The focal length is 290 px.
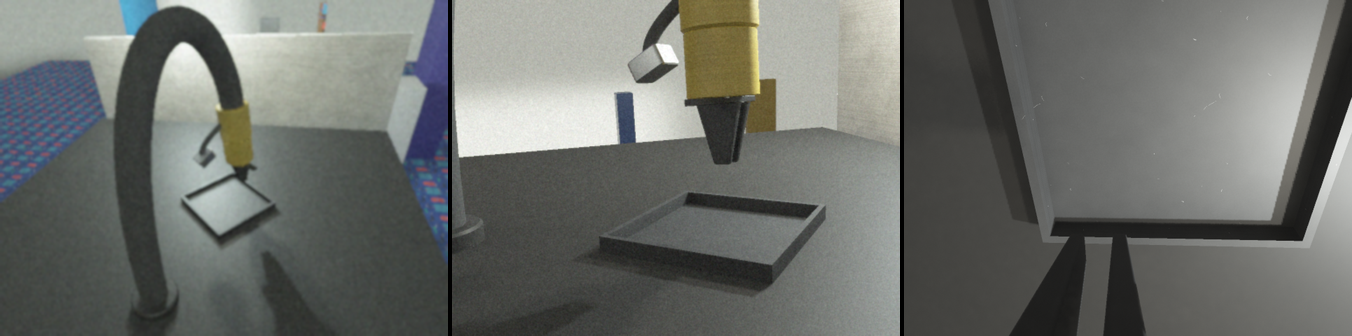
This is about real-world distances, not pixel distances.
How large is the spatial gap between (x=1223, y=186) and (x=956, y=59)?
0.588 feet

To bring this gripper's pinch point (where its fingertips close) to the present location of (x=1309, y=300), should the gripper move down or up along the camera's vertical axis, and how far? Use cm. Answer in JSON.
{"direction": "down", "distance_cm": 7.9}

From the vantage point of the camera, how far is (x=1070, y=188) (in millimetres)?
201

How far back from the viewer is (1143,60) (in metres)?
0.158

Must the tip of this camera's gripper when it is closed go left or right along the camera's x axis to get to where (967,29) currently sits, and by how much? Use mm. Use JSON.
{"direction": "left", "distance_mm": 76}

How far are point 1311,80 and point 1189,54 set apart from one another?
0.223 ft

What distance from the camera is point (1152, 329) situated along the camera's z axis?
0.277 m

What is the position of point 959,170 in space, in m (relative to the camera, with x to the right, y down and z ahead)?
(-0.118, 0.002, 0.203)

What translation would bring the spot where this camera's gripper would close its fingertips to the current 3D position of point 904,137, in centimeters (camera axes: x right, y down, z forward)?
(-13.7, -5.2, 8.1)

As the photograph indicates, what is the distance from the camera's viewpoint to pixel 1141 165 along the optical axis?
0.189 m

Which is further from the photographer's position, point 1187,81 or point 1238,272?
point 1238,272

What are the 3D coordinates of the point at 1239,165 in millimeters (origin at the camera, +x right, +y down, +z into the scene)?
(71, -2, 185)

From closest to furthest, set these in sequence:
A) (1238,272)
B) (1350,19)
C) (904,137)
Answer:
(1350,19) → (904,137) → (1238,272)

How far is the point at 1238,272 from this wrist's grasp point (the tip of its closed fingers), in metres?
0.166

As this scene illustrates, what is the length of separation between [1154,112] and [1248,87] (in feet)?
0.175

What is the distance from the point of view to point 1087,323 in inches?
10.96

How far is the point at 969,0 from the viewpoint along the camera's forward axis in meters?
0.152

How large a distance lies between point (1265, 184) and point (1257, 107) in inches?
2.09

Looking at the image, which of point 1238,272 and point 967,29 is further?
point 1238,272

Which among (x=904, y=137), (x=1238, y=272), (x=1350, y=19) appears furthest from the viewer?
(x=1238, y=272)

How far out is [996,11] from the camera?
138 millimetres

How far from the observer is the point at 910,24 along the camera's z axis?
0.522ft

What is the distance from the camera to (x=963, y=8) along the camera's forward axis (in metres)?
0.154

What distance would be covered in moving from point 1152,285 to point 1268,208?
0.378ft

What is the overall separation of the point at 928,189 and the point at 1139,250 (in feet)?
0.535

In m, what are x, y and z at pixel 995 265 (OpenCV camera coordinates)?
(-0.113, 0.083, 0.248)
